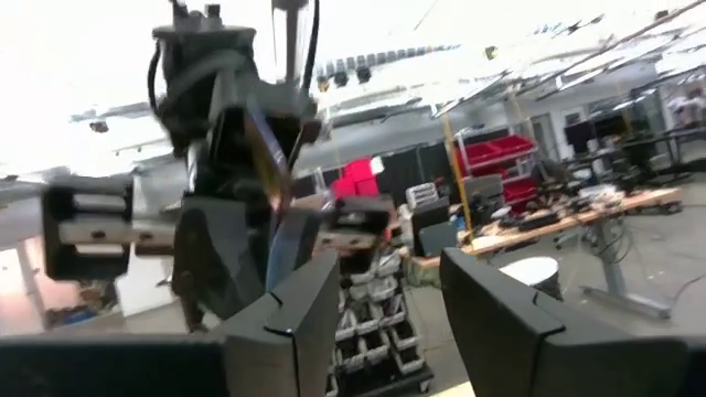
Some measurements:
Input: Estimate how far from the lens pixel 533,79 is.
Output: Maybe 5123 mm.
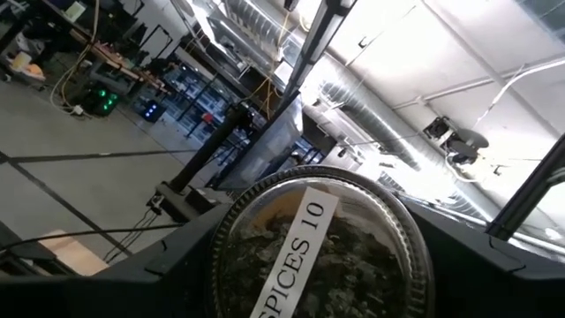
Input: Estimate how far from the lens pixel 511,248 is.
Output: Maybe 68 mm.
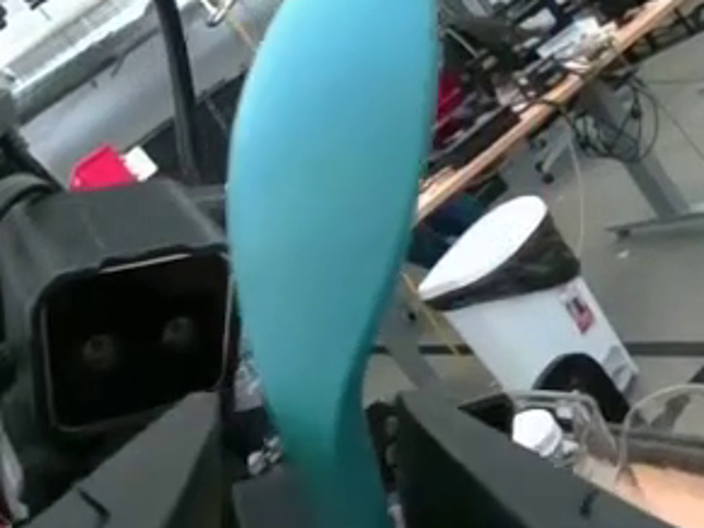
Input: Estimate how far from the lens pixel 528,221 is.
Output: Maybe 2294 mm.
